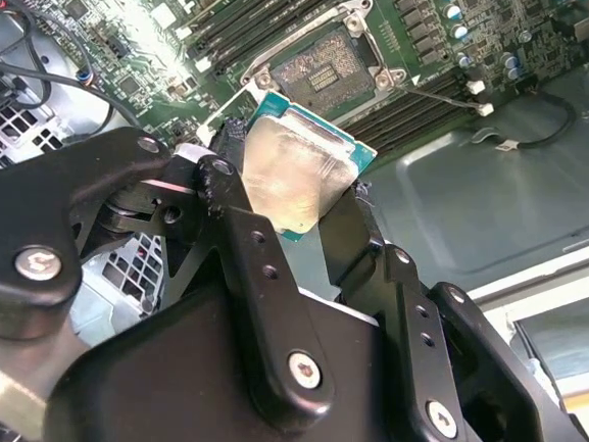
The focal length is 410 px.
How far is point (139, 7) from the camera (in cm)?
26.5
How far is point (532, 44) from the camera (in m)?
0.27
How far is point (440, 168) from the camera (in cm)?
29.7
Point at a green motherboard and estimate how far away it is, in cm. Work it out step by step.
Position in the image: (180, 30)
Endpoints: (91, 53), (585, 53)
Span in pixels = 585 − 91 = 494 px
Physical span ≈ 34.1 cm
Distance from the camera = focal length × physical span / span in pixels = 410 × 34.1 / 494 = 28.3 cm
